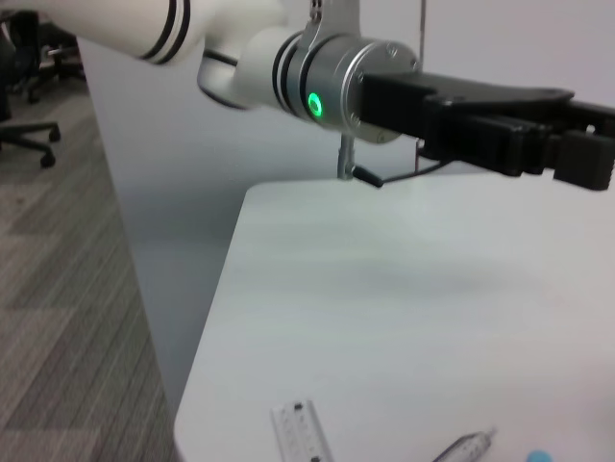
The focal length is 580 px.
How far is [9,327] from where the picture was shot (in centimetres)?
174.3

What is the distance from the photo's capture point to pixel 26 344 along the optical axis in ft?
5.460

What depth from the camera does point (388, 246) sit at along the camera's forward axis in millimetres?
583

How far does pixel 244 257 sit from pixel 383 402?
0.760 ft

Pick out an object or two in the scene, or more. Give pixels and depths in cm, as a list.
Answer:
- ruler (306, 435): 38.3 cm

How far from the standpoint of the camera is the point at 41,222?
236.0cm

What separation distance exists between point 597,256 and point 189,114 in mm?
482

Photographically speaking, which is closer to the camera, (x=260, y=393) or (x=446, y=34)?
(x=260, y=393)

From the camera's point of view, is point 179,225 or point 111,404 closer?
point 179,225

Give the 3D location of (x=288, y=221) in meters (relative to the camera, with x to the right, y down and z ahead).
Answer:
(-0.028, -0.012, 0.639)

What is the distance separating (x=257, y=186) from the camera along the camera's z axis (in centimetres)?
72.8

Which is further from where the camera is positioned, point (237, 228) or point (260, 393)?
point (237, 228)

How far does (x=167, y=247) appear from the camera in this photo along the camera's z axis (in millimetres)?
817

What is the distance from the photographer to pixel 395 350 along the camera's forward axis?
0.449m

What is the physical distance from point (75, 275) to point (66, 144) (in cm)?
143.1

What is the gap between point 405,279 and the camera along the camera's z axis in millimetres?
531

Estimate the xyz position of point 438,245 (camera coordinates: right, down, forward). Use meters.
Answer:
(0.124, 0.013, 0.580)

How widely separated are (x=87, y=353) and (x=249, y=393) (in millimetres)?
1336
